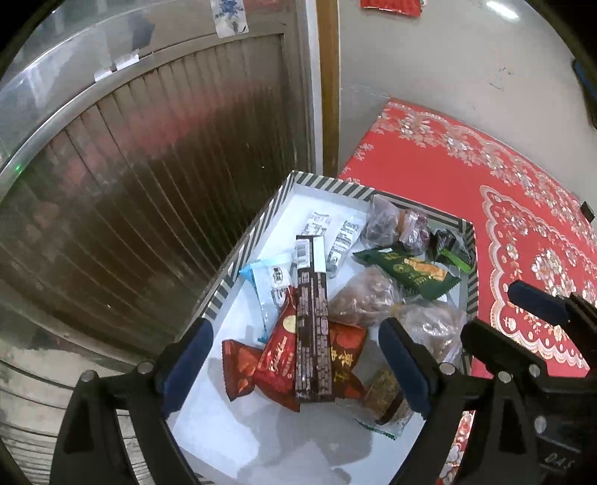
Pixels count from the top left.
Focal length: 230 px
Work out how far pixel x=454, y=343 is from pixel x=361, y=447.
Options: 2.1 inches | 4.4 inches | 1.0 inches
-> 4.4 inches
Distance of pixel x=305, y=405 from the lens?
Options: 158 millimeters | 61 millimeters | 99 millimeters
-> 158 millimeters
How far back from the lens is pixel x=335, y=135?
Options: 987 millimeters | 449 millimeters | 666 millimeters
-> 666 millimeters
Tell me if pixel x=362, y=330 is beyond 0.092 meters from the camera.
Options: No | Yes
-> Yes
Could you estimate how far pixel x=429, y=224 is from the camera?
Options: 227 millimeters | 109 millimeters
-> 227 millimeters
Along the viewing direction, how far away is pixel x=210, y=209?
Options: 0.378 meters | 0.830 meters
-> 0.378 meters
